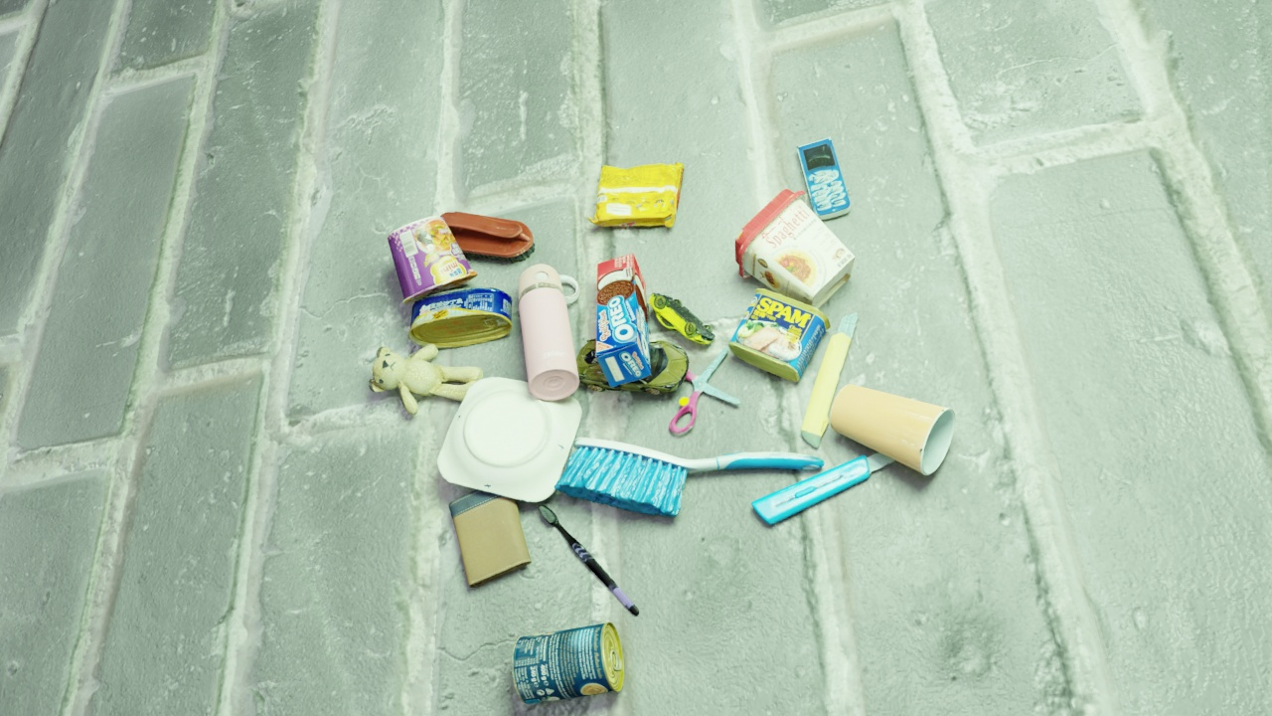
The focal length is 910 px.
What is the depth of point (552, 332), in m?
1.184
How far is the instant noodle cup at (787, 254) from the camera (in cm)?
115.3
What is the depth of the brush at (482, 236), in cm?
132.4
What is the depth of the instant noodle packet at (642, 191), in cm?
129.7
